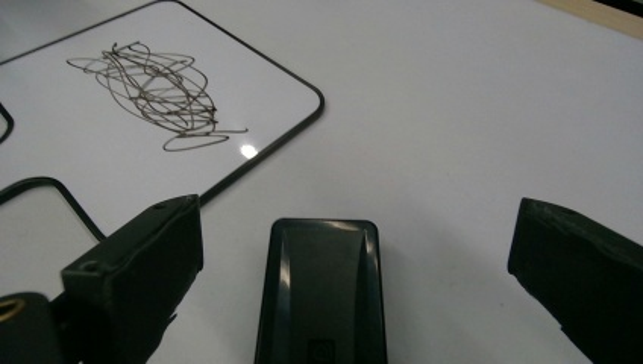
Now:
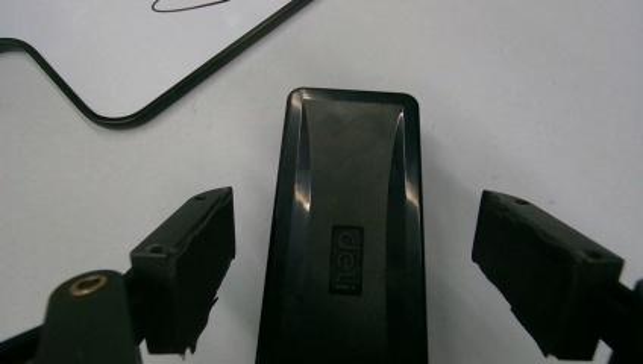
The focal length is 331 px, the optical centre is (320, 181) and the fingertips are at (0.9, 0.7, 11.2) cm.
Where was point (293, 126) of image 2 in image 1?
[276, 250]
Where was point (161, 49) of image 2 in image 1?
[167, 181]
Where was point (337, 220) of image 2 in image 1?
[312, 334]
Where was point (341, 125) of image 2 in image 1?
[315, 248]
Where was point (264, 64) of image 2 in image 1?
[253, 191]
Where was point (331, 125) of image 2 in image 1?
[306, 249]
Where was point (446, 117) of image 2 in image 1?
[406, 232]
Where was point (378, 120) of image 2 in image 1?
[344, 243]
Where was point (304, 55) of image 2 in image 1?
[285, 183]
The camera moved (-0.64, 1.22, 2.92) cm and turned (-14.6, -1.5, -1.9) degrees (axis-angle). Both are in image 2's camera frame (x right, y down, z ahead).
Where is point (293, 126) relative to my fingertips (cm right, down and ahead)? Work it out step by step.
Match in image 1: (276, 250)
Lens distortion: small
With the camera's turn undone = (276, 250) rotated by (14.6, 1.5, 1.9) degrees = (285, 163)
Parallax in y = 163 - 126 = 37 px
Pixels from centre = 163 - 181 = -18 px
Depth = (focal length × move down - pixels from centre × move ahead) / parallax = (331 × 1.22 - (-18) × 2.92) / 37 = (403.82 - (-52.56)) / 37 = 456.38 / 37 = 12.3 cm
Right of the camera = (x - centre x) × depth / focal length = (293 - 320) × 12.3 / 331 = -1.0 cm
Down from the camera = (y - centre y) × depth / focal length = (126 - 181) × 12.3 / 331 = -2.0 cm
From the fingertips = (right, down, depth) - fingertips = (-1.0, -2.0, 12.3) - (0.9, 0.7, 11.2) = (-1.9, -2.7, 1.1) cm
If I closed now, would that point be between the fingertips? no
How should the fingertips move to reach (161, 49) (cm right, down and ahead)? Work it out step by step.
Match in image 1: (167, 181)
Lens distortion: small
With the camera's turn undone = (167, 181) rotated by (14.6, 1.5, 1.9) degrees = (174, 90)
Parallax in y = 90 - 49 = 41 px
Pixels from centre = 90 - 181 = -91 px
Depth = (focal length × move down - pixels from centre × move ahead) / parallax = (331 × 1.22 - (-91) × 2.92) / 41 = (403.82 - (-265.72)) / 41 = 669.54 / 41 = 16.3 cm
Right of the camera = (x - centre x) × depth / focal length = (161 - 320) × 16.3 / 331 = -7.8 cm
Down from the camera = (y - centre y) × depth / focal length = (49 - 181) × 16.3 / 331 = -6.5 cm
From the fingertips = (right, down, depth) - fingertips = (-7.8, -6.5, 16.3) - (0.9, 0.7, 11.2) = (-8.7, -7.2, 5.1) cm
If I closed now, would that point be between the fingertips? no
